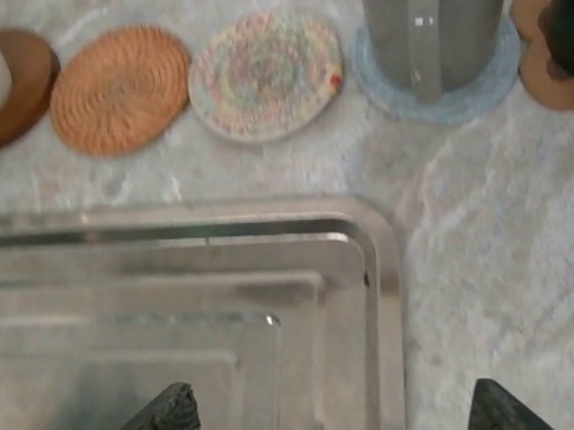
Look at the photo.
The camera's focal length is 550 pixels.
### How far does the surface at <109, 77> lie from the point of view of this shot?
approx. 39.5 cm

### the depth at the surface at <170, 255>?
approx. 33.2 cm

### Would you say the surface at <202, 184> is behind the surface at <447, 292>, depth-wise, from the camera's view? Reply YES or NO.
YES

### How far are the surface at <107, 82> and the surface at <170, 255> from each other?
approx. 14.5 cm

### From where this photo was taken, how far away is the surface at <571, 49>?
approx. 29.2 cm

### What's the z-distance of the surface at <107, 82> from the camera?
approx. 39.3 cm

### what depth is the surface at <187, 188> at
approx. 34.9 cm

